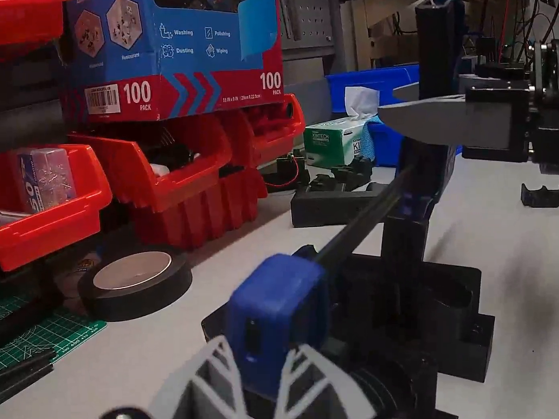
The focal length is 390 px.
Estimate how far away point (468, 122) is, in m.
0.198
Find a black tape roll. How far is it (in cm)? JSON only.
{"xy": [129, 284], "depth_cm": 35.4}
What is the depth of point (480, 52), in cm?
114.4
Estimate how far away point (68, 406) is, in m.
0.251
